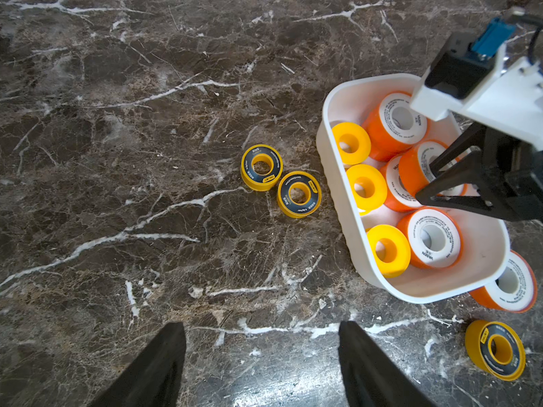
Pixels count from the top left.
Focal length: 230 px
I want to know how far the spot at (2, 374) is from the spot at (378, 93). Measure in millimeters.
523 millimeters

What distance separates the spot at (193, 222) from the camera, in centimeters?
28.2 centimeters

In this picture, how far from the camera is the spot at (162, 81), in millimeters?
326 millimeters

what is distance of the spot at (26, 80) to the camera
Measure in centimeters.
29.9 centimeters

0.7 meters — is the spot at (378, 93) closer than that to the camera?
yes

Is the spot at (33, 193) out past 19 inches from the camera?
no

